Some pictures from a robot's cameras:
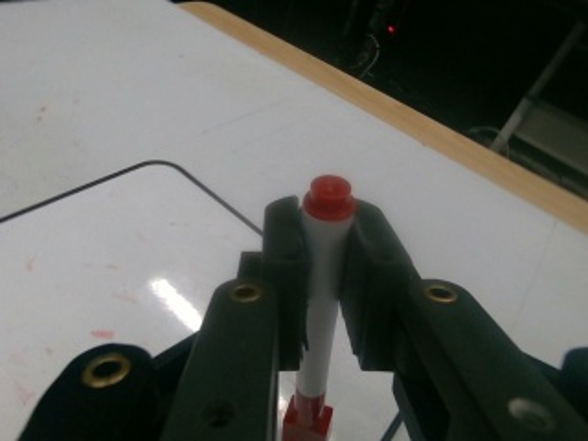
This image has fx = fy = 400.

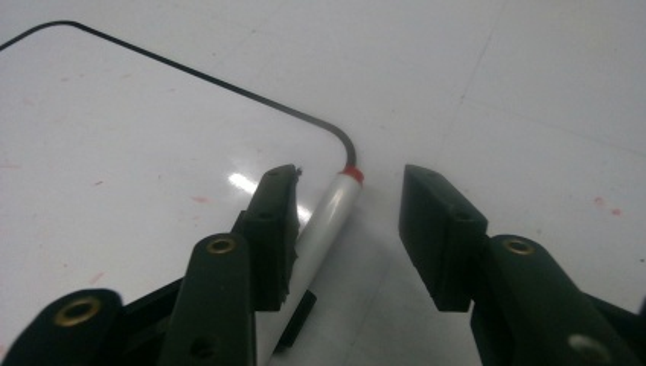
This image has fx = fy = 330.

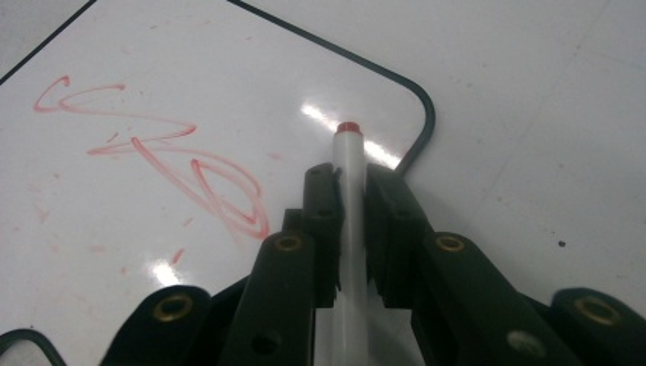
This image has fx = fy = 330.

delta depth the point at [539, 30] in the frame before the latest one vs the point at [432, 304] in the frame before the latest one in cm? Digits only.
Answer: 7.8
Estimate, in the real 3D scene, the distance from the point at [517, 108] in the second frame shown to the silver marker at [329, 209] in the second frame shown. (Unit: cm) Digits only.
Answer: 10.3
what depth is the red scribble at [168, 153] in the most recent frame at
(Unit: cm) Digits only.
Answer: 14.0
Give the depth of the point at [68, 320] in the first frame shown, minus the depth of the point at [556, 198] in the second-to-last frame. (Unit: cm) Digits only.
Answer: 4.2
